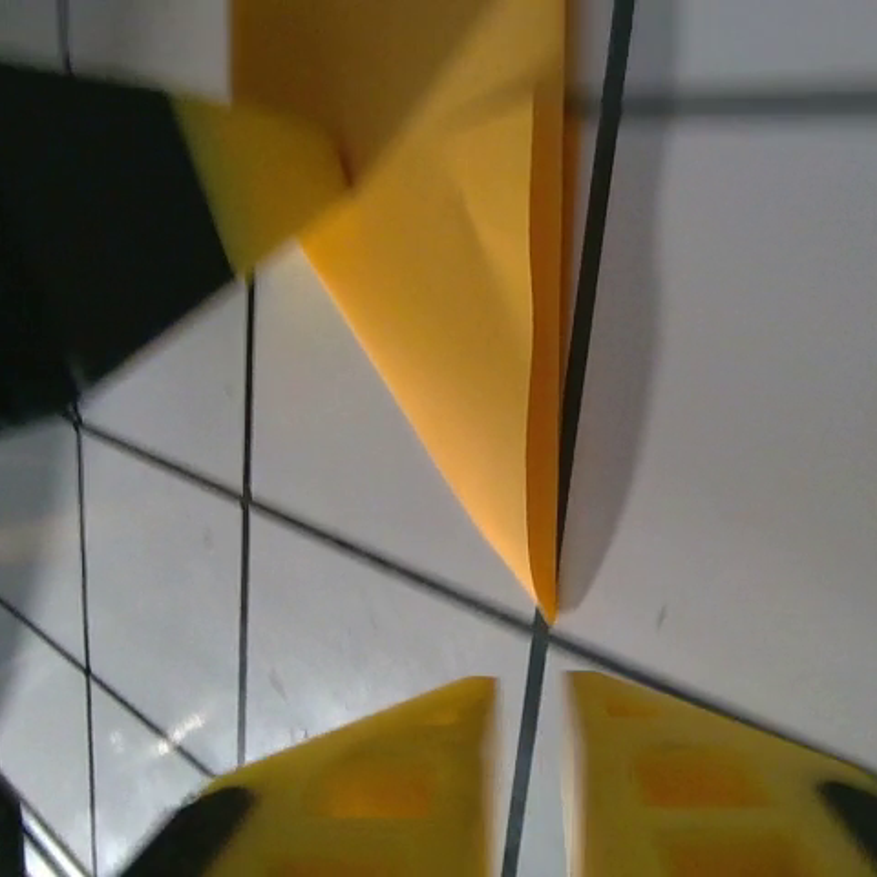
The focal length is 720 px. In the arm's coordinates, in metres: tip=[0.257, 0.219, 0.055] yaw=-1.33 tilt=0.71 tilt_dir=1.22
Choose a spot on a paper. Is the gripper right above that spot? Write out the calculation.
Paper: pixel (435, 99)
Where the gripper would land: (675, 614)
Error right in the image ≈ -0.047 m
Error up in the image ≈ 0.099 m
Image right, in the arm's axes = (cos(yaw), sin(yaw)) = (cos(-1.33), sin(-1.33)) = (0.238, -0.971)
Image up, in the arm's axes = (-sin(yaw), cos(yaw)) = (0.971, 0.238)
Move = error right × image right + error up × image up = -0.047 × (0.238, -0.971) + 0.099 × (0.971, 0.238) = (0.085, 0.069) m
Target = tip + move = (0.257, 0.219) + (0.085, 0.069) = (0.342, 0.288) m
Distance to move = √(0.085² + 0.069²) = 0.109 m
Lined up (within 0.02 m)? 0.109 ≥ 0.02, so no
